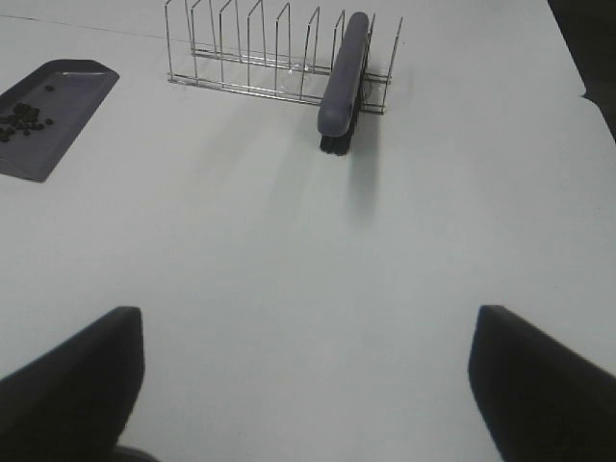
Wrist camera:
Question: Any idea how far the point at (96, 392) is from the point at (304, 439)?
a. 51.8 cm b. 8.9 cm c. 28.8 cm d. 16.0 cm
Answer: c. 28.8 cm

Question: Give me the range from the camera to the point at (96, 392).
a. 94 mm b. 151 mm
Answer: a. 94 mm

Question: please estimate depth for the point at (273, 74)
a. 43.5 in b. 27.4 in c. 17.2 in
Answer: b. 27.4 in

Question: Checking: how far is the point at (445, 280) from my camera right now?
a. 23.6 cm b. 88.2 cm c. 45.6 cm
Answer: c. 45.6 cm

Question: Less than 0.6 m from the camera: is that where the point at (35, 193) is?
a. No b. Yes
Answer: b. Yes

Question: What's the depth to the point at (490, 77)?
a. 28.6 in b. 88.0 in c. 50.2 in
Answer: a. 28.6 in

